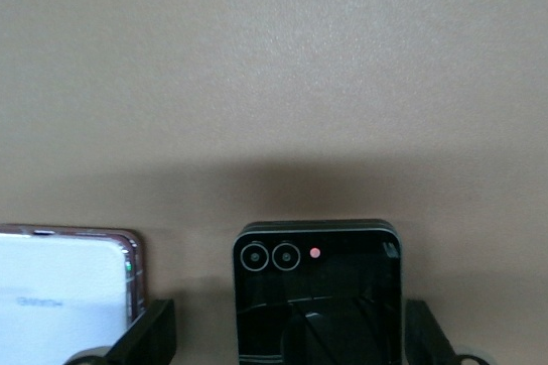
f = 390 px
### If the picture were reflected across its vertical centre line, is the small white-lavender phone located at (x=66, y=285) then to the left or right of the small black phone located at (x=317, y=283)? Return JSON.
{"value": "right"}

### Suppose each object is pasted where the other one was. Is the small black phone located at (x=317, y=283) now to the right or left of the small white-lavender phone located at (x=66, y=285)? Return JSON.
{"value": "left"}

